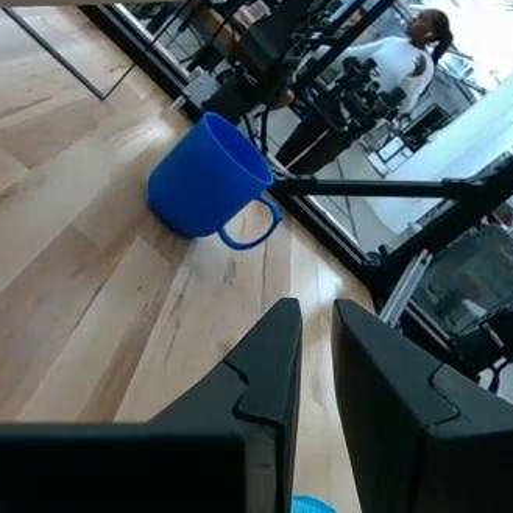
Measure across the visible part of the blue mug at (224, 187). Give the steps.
Physical size ≈ 11.4 cm
Opposite edges: (178, 233), (259, 153)
Size in the image = √((259 − 178)² + (233 − 153)²) = 114 px
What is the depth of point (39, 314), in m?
0.289
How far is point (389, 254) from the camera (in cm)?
85.0
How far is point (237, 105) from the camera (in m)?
0.746
